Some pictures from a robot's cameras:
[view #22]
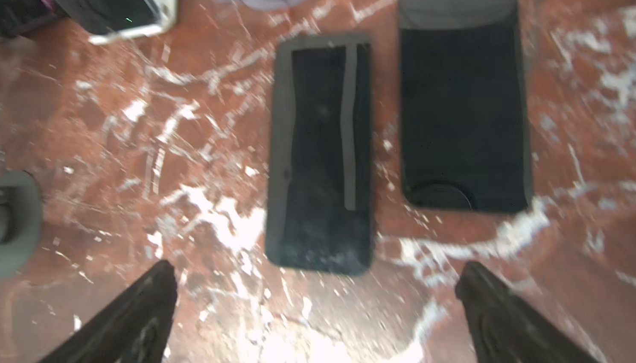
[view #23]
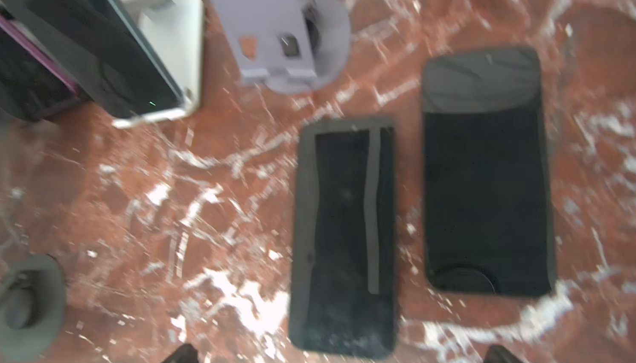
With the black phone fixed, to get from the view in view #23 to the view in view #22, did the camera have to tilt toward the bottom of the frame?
Yes.
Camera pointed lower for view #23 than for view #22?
No.
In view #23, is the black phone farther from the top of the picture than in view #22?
Yes.
